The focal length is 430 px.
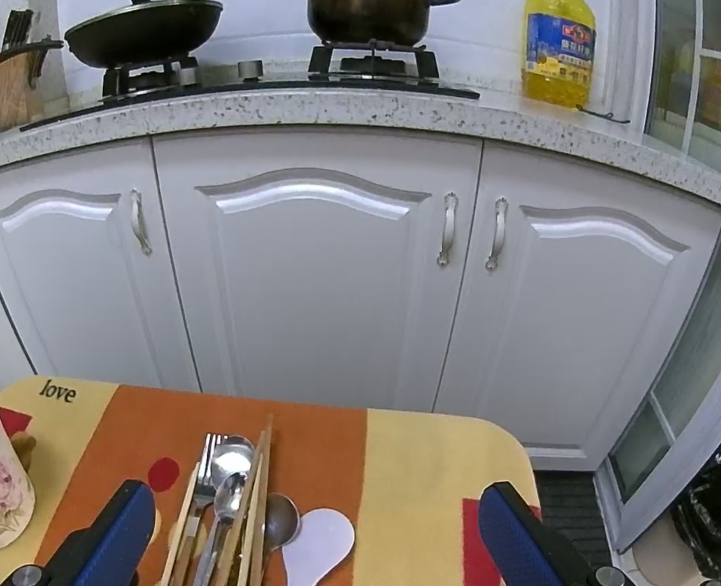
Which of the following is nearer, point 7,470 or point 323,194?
point 7,470

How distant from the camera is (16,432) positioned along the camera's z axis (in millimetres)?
331

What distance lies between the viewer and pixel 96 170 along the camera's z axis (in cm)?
55.7

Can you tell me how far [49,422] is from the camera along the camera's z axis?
13.83 inches

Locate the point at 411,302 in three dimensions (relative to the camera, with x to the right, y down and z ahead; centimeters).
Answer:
(7.8, 1.3, 65.9)

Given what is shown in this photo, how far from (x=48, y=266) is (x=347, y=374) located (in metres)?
0.60

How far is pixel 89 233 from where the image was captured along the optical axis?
0.61 m

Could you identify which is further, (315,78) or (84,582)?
(315,78)

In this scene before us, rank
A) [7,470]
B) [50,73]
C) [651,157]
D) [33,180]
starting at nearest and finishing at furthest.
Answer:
1. [7,470]
2. [651,157]
3. [33,180]
4. [50,73]

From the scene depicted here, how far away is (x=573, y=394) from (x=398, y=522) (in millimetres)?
584

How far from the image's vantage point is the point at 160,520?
0.28 m

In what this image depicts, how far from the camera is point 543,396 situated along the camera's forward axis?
29.50 inches

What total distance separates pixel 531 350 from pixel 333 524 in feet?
1.72

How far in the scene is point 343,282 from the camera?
0.65 metres

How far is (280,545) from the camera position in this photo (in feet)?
0.88

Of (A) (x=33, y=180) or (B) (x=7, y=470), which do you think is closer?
(B) (x=7, y=470)

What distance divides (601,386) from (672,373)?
180 mm

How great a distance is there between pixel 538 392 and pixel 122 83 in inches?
38.96

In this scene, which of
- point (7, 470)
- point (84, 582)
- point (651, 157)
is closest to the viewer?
point (84, 582)

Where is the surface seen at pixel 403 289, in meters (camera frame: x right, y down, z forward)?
(0.065, -0.006, 0.648)

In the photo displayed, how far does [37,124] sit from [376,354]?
2.421 ft

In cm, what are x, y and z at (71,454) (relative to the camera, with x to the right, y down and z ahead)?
(-27.3, 14.5, 32.1)

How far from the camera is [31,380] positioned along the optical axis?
1.307ft
